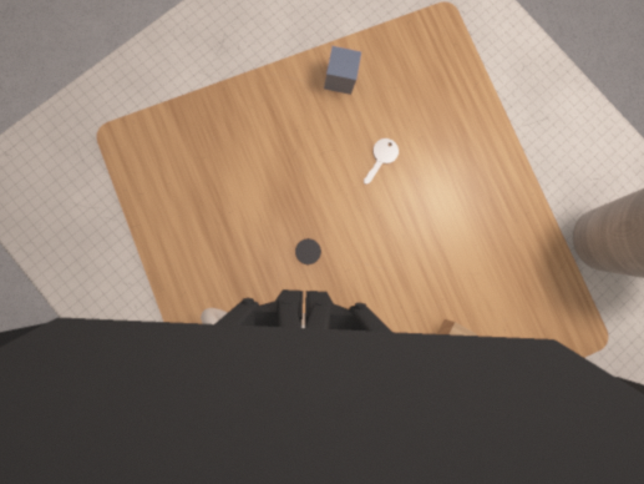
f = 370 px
Q: I'd like the distance from the camera to the key seen at x=383, y=156. [cm] Round it. Leave out the unit.
A: 33
Q: I'd like the distance from the camera to the block seen at x=343, y=70. [cm] Round it. Leave out the unit.
A: 31
Q: I'd like the distance from the camera to the coin seen at x=308, y=251. [cm] Round it. Leave out the unit.
A: 32
Q: I'd like the distance from the camera to point x=556, y=313. [cm] Round it. Leave out the unit.
A: 34
Q: I'd like the distance from the camera to point x=274, y=172. [cm] Round it. Leave out the unit.
A: 33
Q: I'd like the distance from the camera to the cup seen at x=629, y=237. [cm] Round it. Leave out the unit.
A: 28
